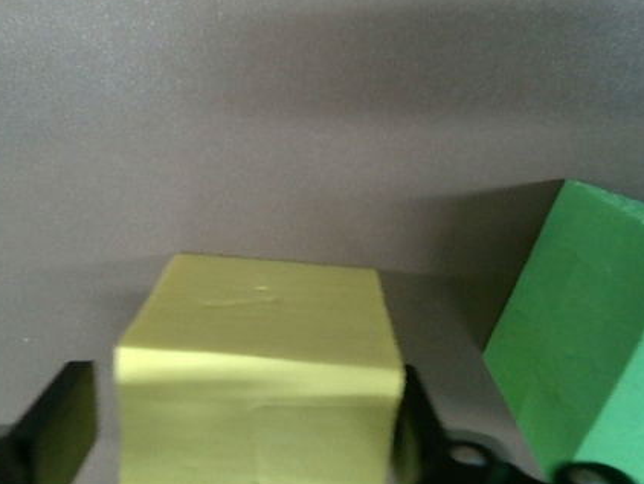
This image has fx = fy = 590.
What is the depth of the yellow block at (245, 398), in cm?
12.2
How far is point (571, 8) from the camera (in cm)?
16.2
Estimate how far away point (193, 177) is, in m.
0.18
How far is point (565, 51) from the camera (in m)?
0.16
